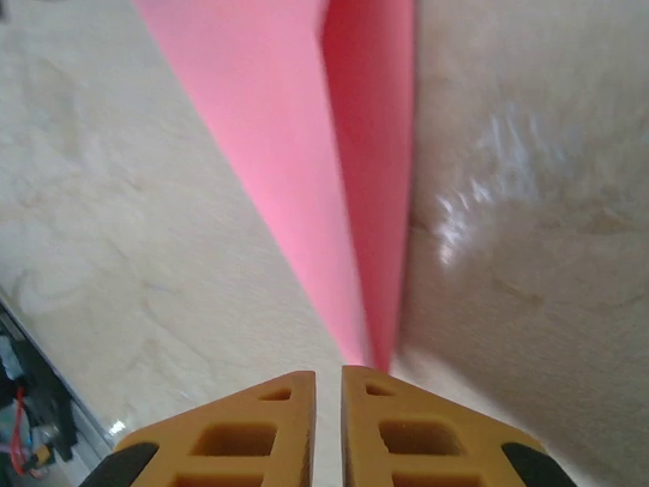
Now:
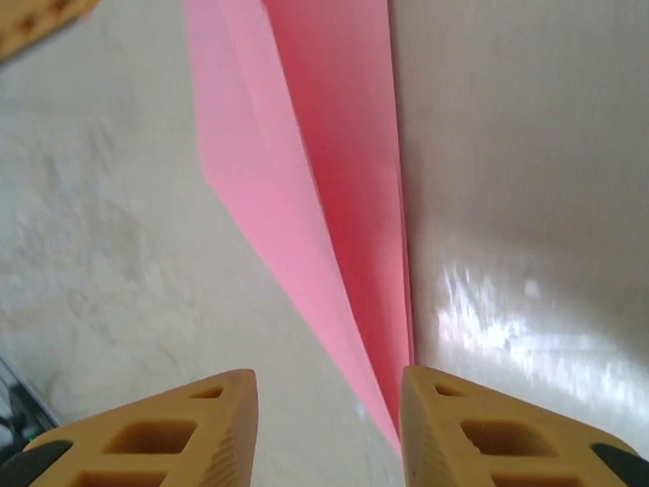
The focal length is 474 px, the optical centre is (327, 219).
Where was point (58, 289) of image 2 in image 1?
[2, 175]
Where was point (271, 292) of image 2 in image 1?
[232, 165]
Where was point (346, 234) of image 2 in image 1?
[335, 71]
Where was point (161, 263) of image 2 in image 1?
[102, 135]
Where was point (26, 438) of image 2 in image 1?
out of view
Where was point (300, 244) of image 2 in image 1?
[270, 93]
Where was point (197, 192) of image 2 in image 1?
[137, 31]
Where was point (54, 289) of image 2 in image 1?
out of view
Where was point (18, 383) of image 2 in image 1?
out of view
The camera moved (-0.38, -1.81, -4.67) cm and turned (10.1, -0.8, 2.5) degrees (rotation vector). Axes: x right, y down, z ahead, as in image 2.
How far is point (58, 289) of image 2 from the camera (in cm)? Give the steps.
Same point in image 1: (2, 175)
Lens distortion: small
Corrected for the turn = (2, 175) rotated by (-10.1, 0.8, -2.5) degrees = (11, 273)
Shift in x = 11 - 58 = -47 px
Pixels from centre = 11 - 327 = -316 px
Depth = (focal length · move right - pixels from centre · move ahead) / shift = (474 · (-0.38) - (-316) · (-4.67)) / (-47) = (-180.12 - 1475.72) / (-47) = -1655.84 / (-47) = 35.2 cm
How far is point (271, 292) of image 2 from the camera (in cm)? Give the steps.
Same point in image 1: (232, 165)
Lens distortion: small
Corrected for the turn = (232, 165) rotated by (-10.1, 0.8, -2.5) degrees = (239, 253)
Shift in y = 253 - 292 = -39 px
Pixels from centre = 253 - 219 = 34 px
Depth = (focal length · move down - pixels from centre · move ahead) / shift = (474 · (-1.81) - 34 · (-4.67)) / (-39) = (-857.94 - (-158.78)) / (-39) = -699.16 / (-39) = 17.9 cm
